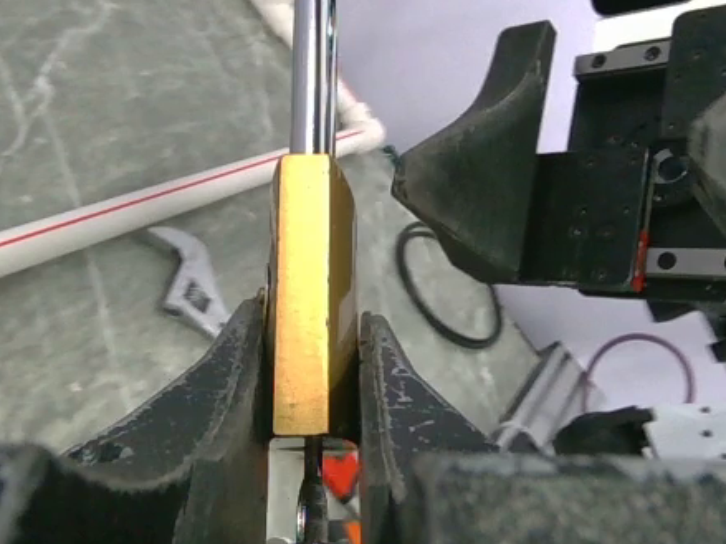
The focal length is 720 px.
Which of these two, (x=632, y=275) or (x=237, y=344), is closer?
(x=237, y=344)

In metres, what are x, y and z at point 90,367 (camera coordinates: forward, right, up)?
(0.422, -0.161, -0.056)

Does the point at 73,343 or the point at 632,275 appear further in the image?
the point at 73,343

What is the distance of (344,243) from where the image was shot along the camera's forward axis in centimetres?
12.9

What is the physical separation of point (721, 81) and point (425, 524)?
0.238m

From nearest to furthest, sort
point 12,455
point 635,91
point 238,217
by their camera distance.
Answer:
point 12,455, point 635,91, point 238,217

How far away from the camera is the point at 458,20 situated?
778 millimetres

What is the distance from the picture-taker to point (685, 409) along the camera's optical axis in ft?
1.750

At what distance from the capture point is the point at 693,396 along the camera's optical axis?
2.597ft

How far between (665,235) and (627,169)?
26 millimetres

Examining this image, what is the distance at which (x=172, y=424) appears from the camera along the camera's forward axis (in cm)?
8.7

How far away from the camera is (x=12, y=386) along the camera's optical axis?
1.263 feet

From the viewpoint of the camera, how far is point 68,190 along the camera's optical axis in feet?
1.573

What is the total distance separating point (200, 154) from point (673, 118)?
432mm

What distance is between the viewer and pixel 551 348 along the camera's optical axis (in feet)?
2.750

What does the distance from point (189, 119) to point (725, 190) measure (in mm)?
525

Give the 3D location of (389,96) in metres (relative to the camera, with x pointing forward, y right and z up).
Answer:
(0.845, 0.032, 0.210)

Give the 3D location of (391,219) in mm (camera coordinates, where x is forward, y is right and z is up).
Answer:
(742, 29, 56)

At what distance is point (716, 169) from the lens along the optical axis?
144mm

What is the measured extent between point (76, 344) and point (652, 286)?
1.078ft

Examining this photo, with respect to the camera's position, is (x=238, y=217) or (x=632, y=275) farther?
(x=238, y=217)

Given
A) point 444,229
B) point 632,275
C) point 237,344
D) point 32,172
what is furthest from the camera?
point 32,172

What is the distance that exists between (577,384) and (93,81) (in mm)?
597
